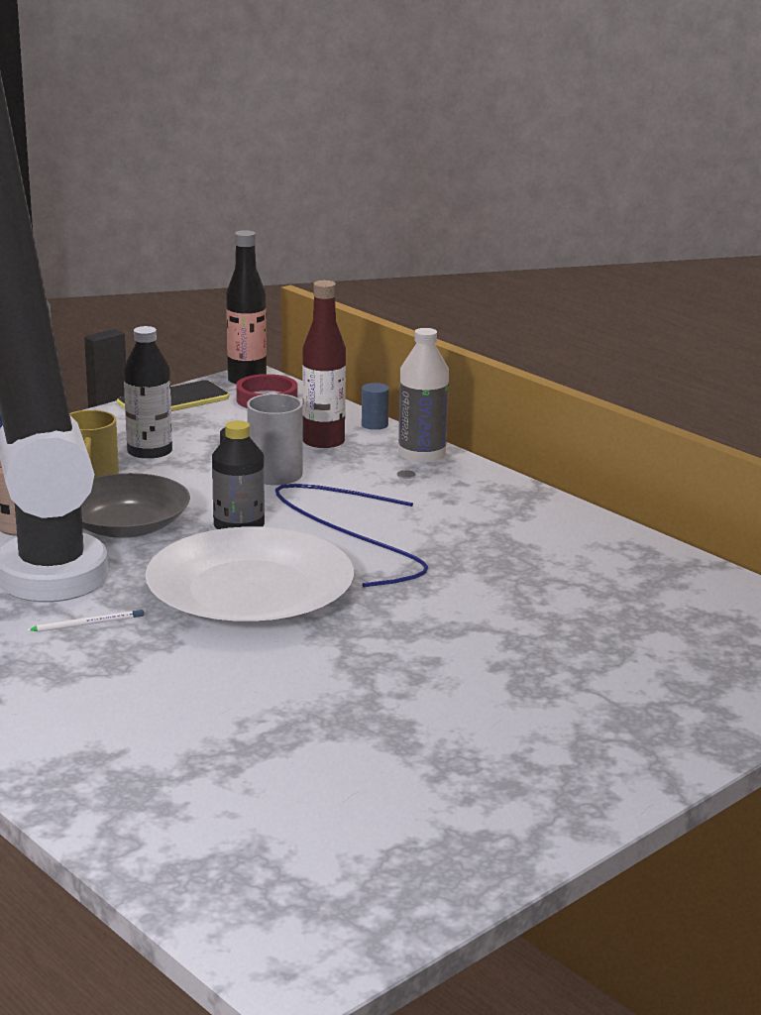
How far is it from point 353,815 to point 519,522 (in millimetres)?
681

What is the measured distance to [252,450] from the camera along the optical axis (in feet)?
6.977

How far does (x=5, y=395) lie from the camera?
1901 millimetres

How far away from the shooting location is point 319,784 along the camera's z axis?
1.653 m

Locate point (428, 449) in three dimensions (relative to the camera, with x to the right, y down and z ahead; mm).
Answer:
(66, -80, 2366)

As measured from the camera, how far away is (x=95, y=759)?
1685mm

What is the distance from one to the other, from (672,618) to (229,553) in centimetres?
53.6

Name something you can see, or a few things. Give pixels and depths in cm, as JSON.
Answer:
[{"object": "bottle", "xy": [148, 397], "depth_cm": 232.9}]

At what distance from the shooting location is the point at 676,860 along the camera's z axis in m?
2.409

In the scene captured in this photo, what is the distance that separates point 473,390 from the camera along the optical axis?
2457mm

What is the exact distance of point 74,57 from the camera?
532.0cm

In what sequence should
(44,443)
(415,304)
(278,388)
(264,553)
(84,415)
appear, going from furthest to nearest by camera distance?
(415,304)
(278,388)
(84,415)
(264,553)
(44,443)

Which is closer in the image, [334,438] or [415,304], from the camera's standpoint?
[334,438]

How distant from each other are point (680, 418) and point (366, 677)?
10.056 ft

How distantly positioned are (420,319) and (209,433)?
122.13 inches

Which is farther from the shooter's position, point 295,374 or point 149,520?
point 295,374

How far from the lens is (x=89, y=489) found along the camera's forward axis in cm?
194.3

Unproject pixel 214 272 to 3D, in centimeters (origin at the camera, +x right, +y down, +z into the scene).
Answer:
(-55.4, -78.5, 572.1)
